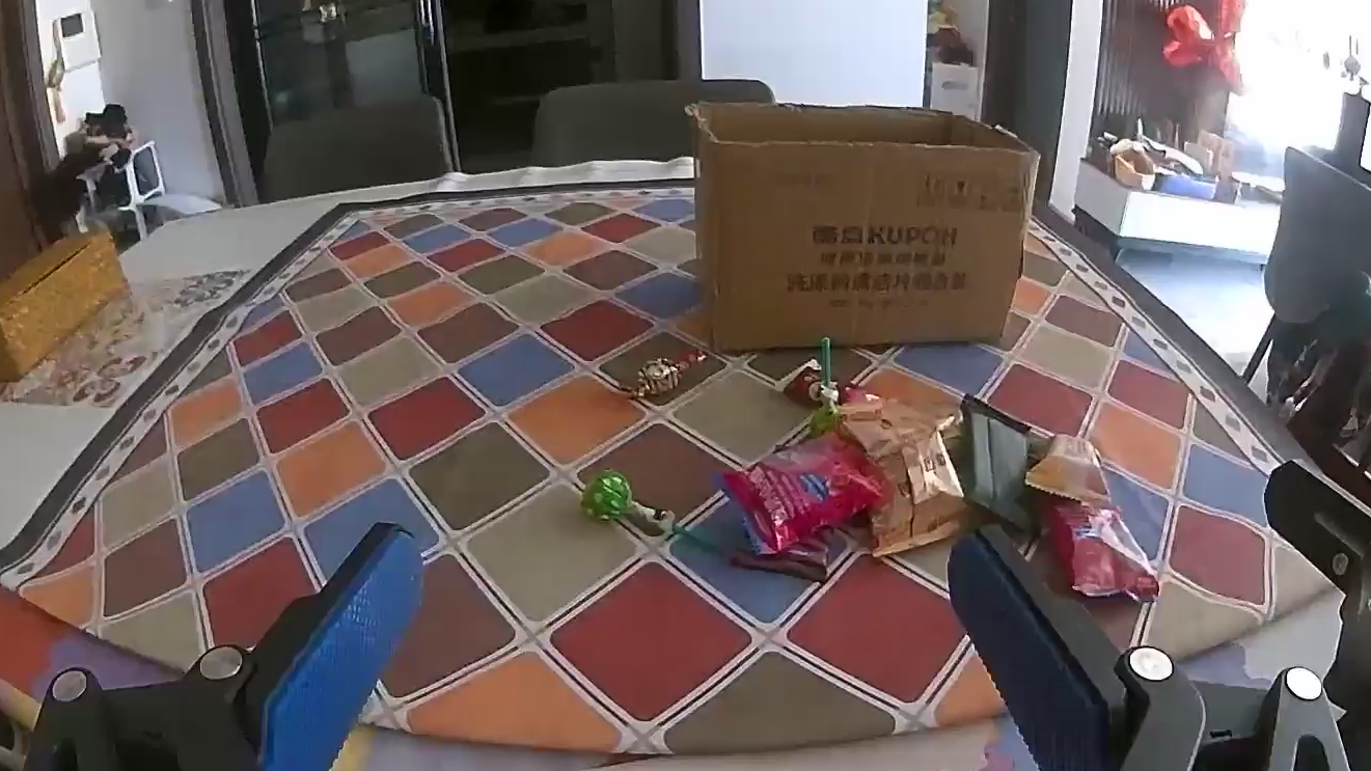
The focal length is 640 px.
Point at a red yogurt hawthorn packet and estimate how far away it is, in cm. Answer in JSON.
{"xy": [810, 487], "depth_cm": 29.1}
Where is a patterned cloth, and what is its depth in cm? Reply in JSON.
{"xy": [430, 365], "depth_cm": 45.8}
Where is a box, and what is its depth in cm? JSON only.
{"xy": [861, 224], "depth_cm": 39.9}
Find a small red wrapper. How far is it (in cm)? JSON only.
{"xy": [1093, 543], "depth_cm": 26.0}
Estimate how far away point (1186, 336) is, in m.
0.452
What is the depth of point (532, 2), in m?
2.965
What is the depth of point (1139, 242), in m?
2.095
